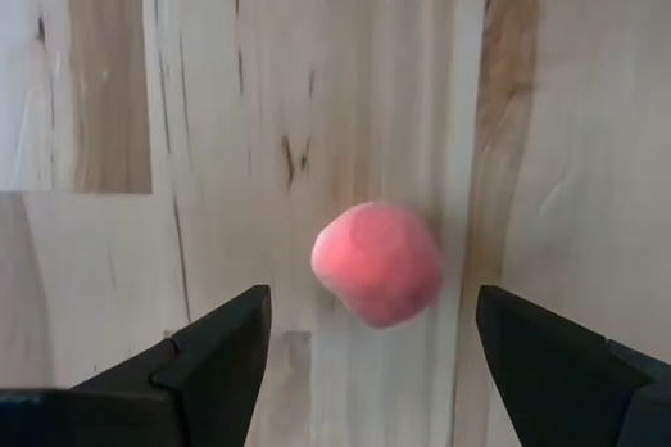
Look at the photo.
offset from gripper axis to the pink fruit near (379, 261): Left by 0.1 inches / up by 0.5 inches
